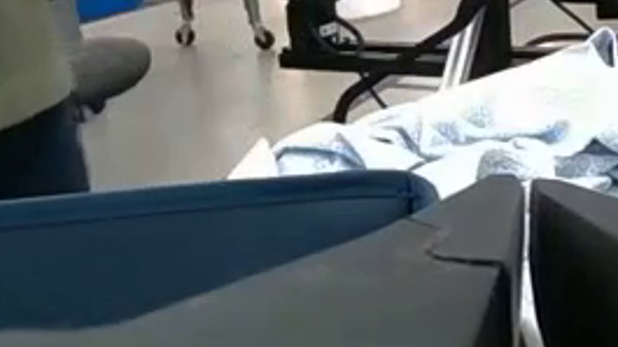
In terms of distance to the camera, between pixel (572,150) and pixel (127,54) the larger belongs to pixel (127,54).
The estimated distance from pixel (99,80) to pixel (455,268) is 70.0 inches.
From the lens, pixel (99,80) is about 69.5 inches away.
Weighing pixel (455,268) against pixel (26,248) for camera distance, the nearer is pixel (455,268).
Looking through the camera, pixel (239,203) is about 12.2 inches away.
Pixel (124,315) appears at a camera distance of 12.9 inches.
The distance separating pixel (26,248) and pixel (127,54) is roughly 60.9 inches.
